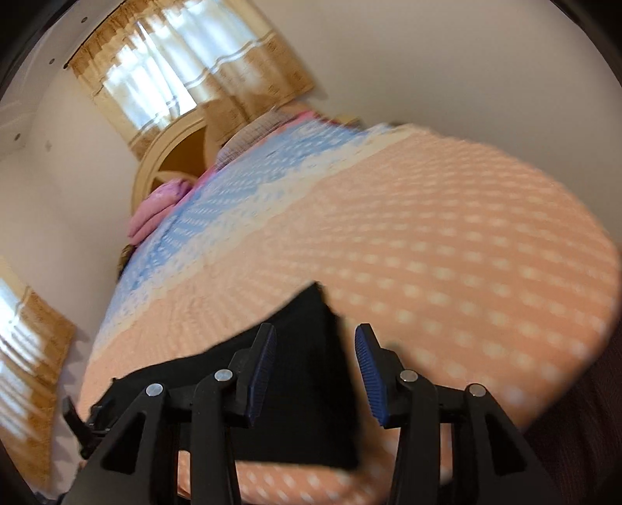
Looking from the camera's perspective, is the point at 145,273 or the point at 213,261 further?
the point at 145,273

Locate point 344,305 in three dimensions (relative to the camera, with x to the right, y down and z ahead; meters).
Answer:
(0.024, 0.030, 0.188)

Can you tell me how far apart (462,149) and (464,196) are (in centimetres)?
11.5

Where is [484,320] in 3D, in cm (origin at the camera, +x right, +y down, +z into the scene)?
(10.4, 3.2, 11.5)

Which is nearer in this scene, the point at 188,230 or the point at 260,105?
the point at 188,230

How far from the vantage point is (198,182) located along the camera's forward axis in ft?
5.189

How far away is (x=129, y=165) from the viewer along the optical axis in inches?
58.51

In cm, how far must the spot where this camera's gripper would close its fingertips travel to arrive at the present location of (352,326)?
5.0

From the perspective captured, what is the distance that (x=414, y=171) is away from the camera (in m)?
0.258

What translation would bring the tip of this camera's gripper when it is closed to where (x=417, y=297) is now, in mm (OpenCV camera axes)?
(70, -16, 24)

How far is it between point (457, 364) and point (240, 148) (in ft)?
5.296

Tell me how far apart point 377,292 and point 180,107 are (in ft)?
6.696

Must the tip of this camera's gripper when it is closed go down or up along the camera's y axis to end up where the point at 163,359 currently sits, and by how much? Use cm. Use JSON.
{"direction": "down", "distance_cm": 12.8}

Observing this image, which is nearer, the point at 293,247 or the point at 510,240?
the point at 510,240

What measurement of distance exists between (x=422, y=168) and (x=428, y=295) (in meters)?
0.183

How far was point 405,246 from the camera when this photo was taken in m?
0.186

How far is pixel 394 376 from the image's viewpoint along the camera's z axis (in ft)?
0.242

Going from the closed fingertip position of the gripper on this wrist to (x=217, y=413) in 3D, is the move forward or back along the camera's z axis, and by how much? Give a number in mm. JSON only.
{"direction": "back", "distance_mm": 73}

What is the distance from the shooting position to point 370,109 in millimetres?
1660

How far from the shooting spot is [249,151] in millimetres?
1243

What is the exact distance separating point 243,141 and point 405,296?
158.6 centimetres

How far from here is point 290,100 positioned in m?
1.487

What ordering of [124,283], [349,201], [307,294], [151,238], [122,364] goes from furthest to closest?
[151,238]
[124,283]
[122,364]
[349,201]
[307,294]

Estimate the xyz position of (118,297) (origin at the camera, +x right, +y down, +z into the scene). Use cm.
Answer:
(-106.9, 16.6, 97.4)

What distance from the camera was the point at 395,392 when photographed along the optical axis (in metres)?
0.067

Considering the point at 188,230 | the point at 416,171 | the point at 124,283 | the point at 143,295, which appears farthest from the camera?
the point at 124,283

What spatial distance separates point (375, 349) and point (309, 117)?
1.387m
